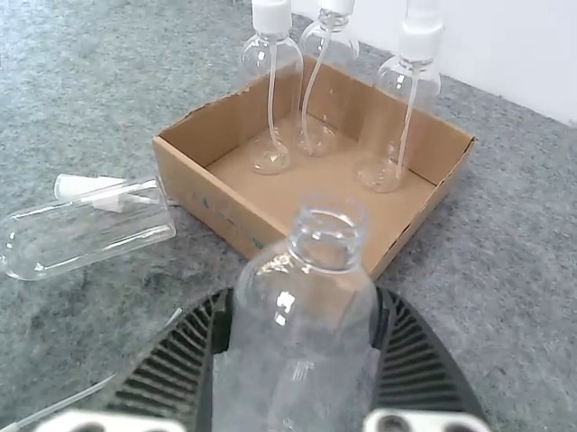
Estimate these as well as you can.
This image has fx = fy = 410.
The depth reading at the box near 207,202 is 25.3 centimetres.
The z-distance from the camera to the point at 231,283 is 25.6 centimetres.
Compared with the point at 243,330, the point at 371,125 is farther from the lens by 19.4 centimetres.
